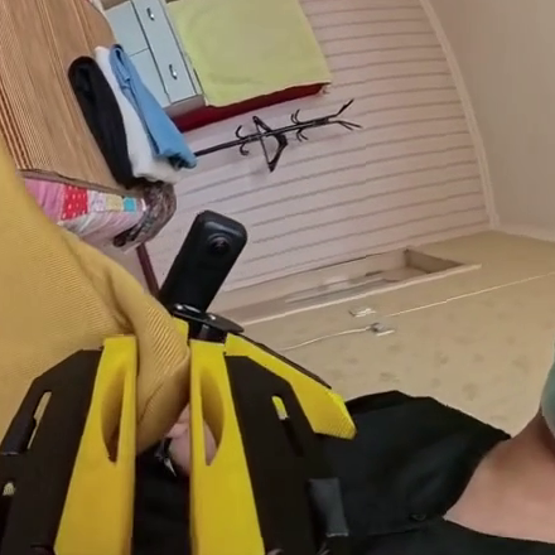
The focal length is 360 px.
distance from the surface at [93, 467] to the surface at [455, 298] (cm):
183
the surface at [93, 467] depth (cm):
6
camera depth of the surface at [215, 492] (cm):
7
larger camera distance the surface at [109, 143] or the surface at [324, 170]:
surface at [324, 170]
measured depth of the surface at [222, 169] (cm):
260
depth at the surface at [430, 210] (cm):
294
depth reading for the surface at [455, 298] (cm):
166
the surface at [222, 169] / the surface at [215, 492] distance (cm):
269
